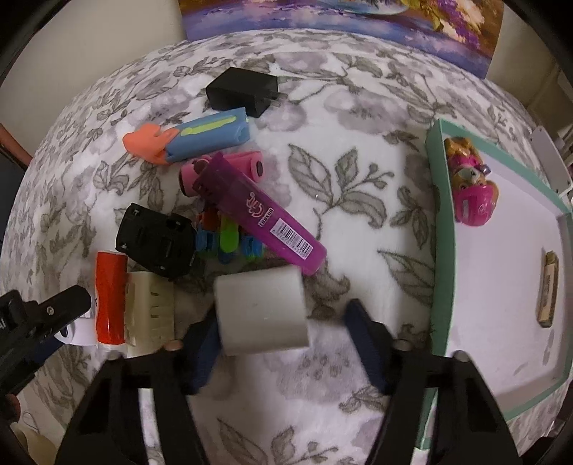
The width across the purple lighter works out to 0.7 inches.
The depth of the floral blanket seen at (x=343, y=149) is 5.9 inches.
